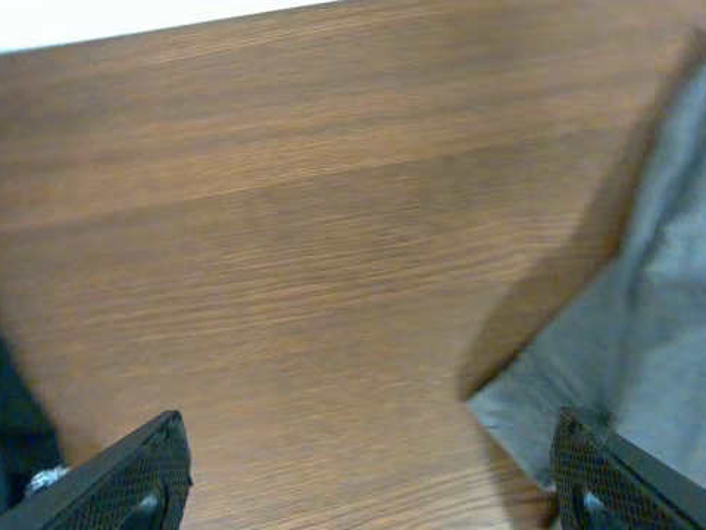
In camera coordinates, the surface at column 583, row 212 has a depth of 365 millimetres.
The surface at column 592, row 44 appears at a camera distance of 389 millimetres.
The distance from the surface at column 671, row 150 to the surface at column 409, row 379 is 275 millimetres.
Measured from the camera, the surface at column 409, row 379 is 347 millimetres away.
